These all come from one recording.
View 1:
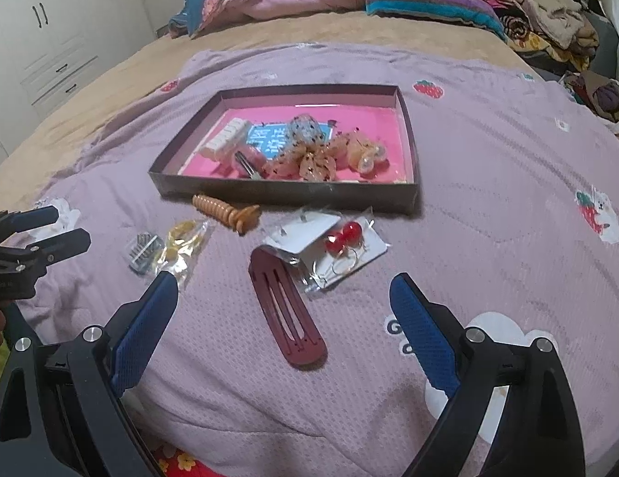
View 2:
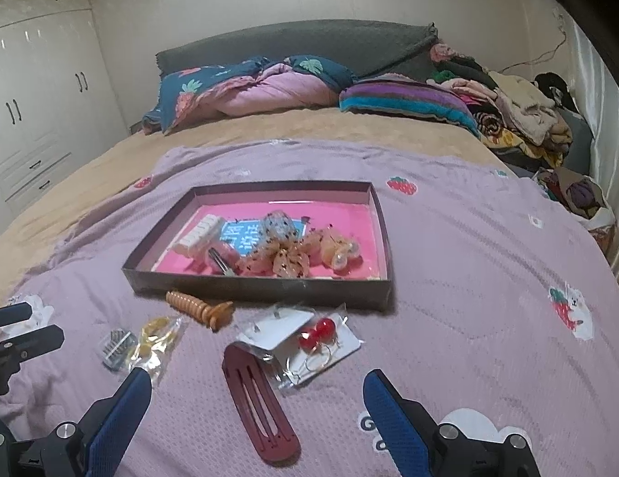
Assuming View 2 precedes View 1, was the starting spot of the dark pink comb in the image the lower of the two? yes
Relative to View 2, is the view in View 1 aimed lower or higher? lower
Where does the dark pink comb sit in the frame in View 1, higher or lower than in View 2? higher
